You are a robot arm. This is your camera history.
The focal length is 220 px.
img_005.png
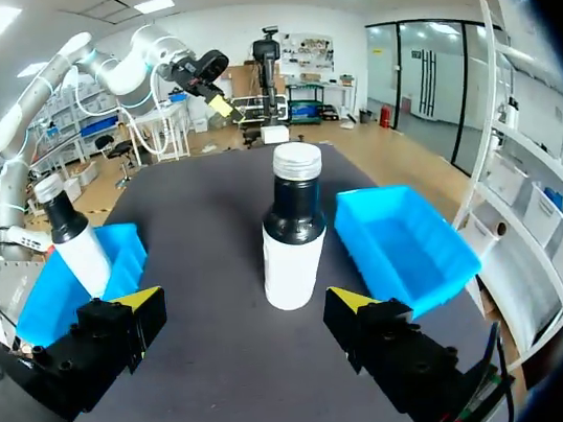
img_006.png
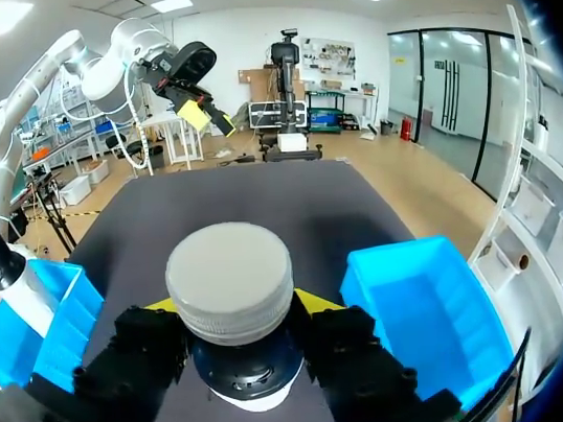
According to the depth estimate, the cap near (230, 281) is 0.06 meters from the camera.
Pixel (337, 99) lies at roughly 3.84 meters from the camera.
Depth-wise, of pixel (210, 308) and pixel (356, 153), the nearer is pixel (210, 308).
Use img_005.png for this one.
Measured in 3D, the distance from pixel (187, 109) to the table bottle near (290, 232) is 4.28 meters.
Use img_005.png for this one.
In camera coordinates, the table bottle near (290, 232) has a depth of 0.19 meters.
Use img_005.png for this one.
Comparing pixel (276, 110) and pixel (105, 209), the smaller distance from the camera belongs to pixel (105, 209).
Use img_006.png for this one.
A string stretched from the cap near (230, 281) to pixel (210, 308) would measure 0.01 meters.
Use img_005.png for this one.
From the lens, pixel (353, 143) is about 2.99 meters away.
